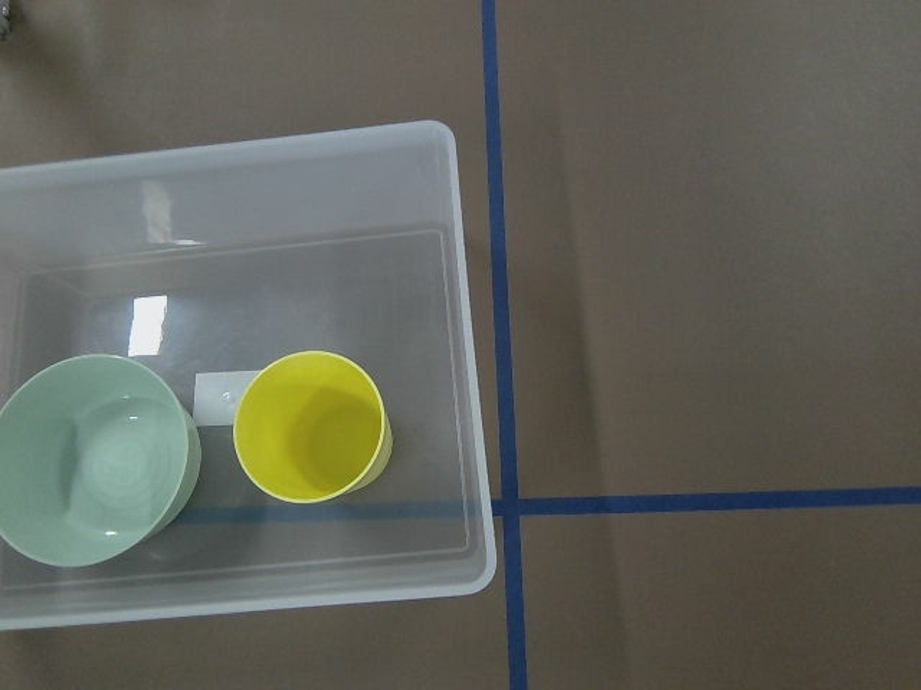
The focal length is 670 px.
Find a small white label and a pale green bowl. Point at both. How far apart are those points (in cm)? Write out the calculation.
Small white label: pixel (219, 388), depth ≈ 42.8 cm
Pale green bowl: pixel (101, 452), depth ≈ 41.8 cm
Offset across the image ≈ 8.0 cm
Depth offset = 42.8 - 41.8 = 1.0 cm
Total distance = √(offset across the image² + depth offset²) = √(8.0² + 1.0²) = 8.1 cm
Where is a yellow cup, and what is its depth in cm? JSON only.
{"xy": [311, 427], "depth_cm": 41.1}
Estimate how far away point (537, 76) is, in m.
0.476
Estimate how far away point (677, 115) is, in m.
0.461
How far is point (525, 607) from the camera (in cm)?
38.3
